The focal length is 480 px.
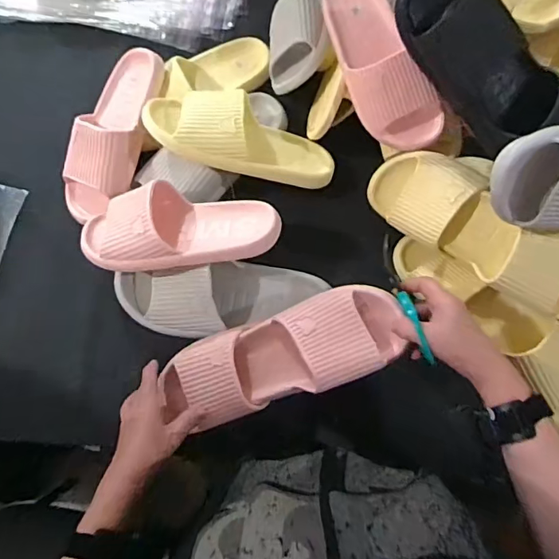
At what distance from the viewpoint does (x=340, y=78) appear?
25.30 inches

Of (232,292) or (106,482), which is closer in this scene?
(106,482)

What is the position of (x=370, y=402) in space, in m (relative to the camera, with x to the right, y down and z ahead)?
(0.108, 0.146, 0.568)

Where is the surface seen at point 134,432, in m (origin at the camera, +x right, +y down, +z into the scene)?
(-0.158, 0.167, 0.523)

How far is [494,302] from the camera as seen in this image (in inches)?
24.66

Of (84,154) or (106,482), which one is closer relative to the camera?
(106,482)

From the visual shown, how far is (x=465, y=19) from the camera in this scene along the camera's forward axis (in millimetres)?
526

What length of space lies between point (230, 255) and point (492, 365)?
1.050ft

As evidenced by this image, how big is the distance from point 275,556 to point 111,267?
409 millimetres

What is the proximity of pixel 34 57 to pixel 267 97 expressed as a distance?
0.437 m

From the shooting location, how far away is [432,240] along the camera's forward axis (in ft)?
1.972

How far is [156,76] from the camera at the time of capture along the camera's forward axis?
2.257 feet

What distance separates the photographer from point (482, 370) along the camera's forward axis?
0.482 meters

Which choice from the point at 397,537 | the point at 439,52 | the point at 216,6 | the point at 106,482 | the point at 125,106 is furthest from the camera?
the point at 216,6

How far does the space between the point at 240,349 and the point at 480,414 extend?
27.8cm

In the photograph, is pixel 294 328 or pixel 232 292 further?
pixel 232 292

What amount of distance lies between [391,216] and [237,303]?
0.781ft

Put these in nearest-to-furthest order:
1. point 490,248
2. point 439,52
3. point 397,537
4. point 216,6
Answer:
1. point 397,537
2. point 439,52
3. point 490,248
4. point 216,6

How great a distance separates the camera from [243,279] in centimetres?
65.4

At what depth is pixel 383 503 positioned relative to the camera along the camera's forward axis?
1.150 feet

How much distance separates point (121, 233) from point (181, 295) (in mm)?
106

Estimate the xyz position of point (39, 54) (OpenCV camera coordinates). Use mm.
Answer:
(-417, -391, 834)

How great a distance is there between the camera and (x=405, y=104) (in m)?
0.605
